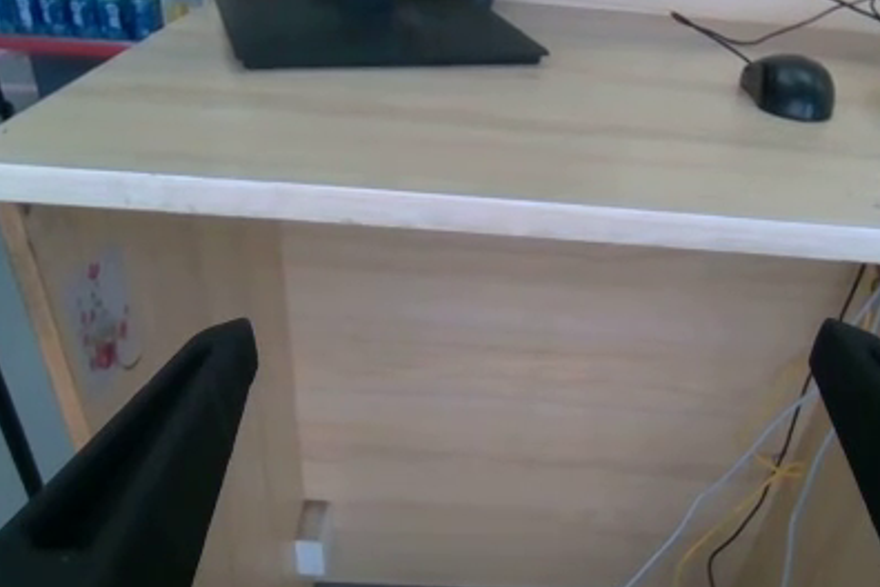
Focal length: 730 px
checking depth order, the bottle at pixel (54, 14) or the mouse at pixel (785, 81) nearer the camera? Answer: mouse
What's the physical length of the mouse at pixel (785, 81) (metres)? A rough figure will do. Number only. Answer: 0.07
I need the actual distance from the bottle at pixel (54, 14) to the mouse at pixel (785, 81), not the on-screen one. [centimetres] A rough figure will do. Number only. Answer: 183
